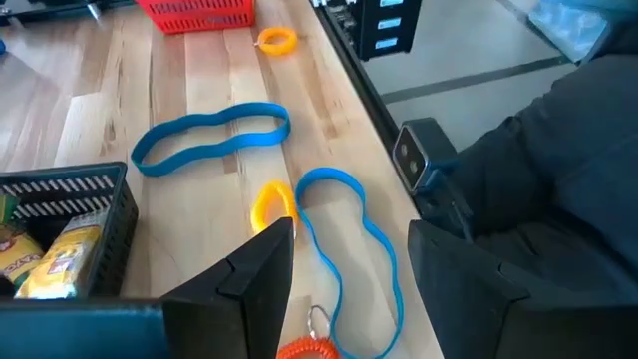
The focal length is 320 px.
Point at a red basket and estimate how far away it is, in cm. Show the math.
Location: (177, 18)
Endpoints: (149, 16), (254, 16)
Size in the image = 254 - 149 = 105 px
Actual size ~ 13.4 cm
Depth = focal length * actual size / size in the image = 320 * 13.4 / 105 = 40.8 cm
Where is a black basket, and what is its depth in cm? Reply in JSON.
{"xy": [63, 192], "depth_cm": 25.1}
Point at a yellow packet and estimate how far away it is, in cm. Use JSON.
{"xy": [54, 280], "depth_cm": 18.7}
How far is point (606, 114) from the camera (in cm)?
41.5
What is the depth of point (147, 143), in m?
0.32
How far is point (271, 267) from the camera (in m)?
0.08
